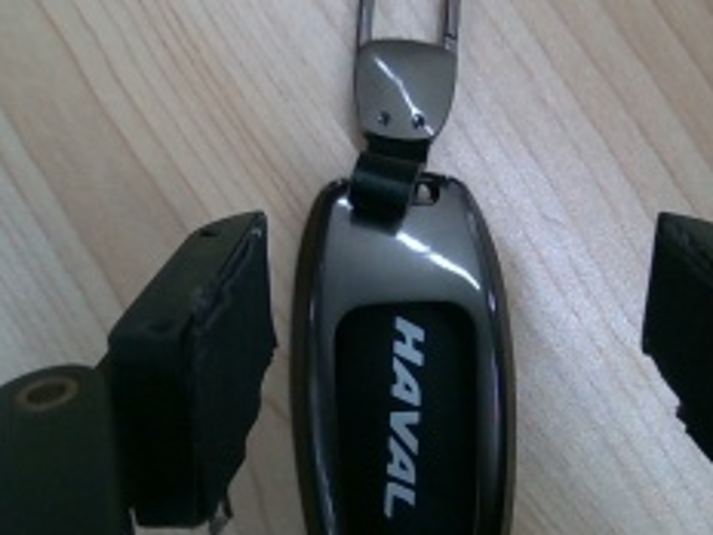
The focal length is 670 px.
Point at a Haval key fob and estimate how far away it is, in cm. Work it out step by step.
Position in the image: (404, 398)
Endpoints: (299, 267), (496, 267)
Size in pixels = 496 - 299 = 197 px
Actual size ≈ 3.7 cm
Depth = focal length · actual size / size in pixels = 670 · 3.7 / 197 = 12.6 cm
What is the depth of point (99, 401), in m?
0.07
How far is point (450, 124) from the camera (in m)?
0.14
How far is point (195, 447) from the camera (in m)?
0.07
